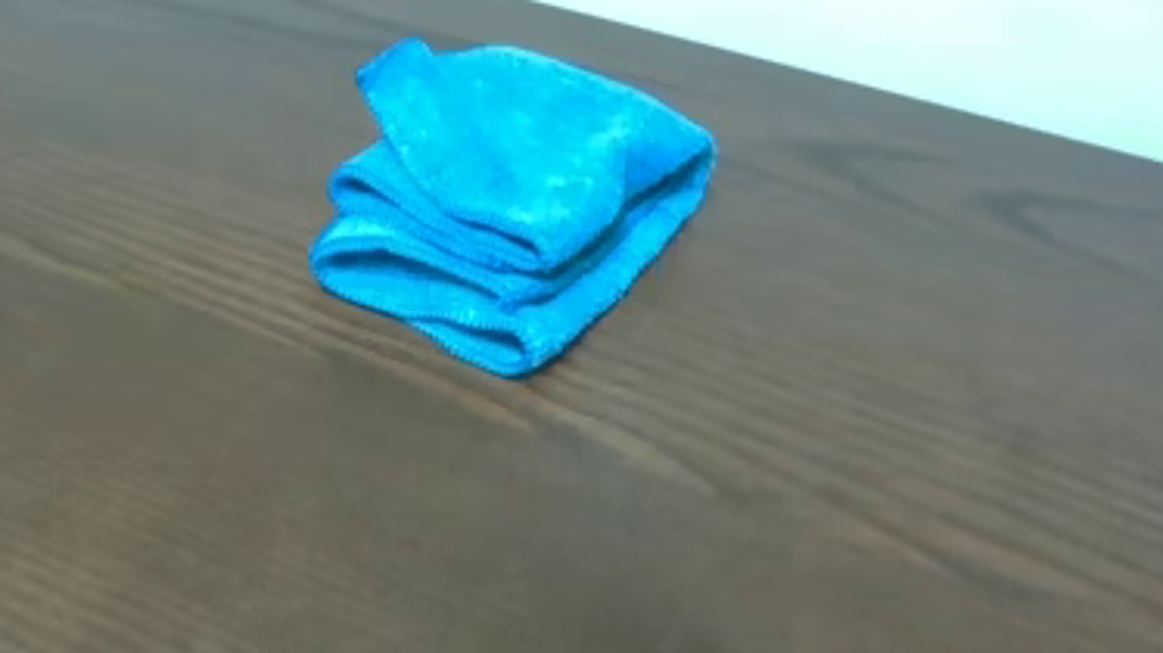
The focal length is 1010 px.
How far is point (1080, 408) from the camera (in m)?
0.372
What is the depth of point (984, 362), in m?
0.387
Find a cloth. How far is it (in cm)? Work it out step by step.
Position in the image: (523, 191)
Edges: (381, 140), (639, 269)
Apparent span = √((639 − 381)² + (269 − 140)²) = 288 px
Actual span ≈ 11.1 cm
Depth = focal length × actual span ÷ apparent span = 1010 × 11.1 ÷ 288 = 38.9 cm
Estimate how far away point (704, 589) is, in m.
0.295
